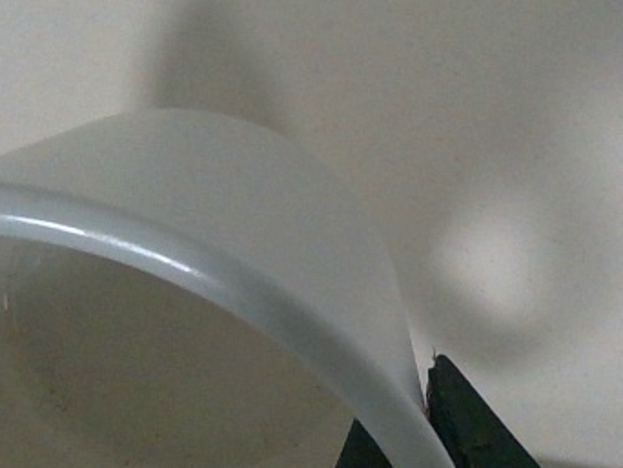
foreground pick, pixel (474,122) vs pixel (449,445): pixel (449,445)
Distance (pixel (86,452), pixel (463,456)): 10.7 cm
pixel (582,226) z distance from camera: 16.8 cm
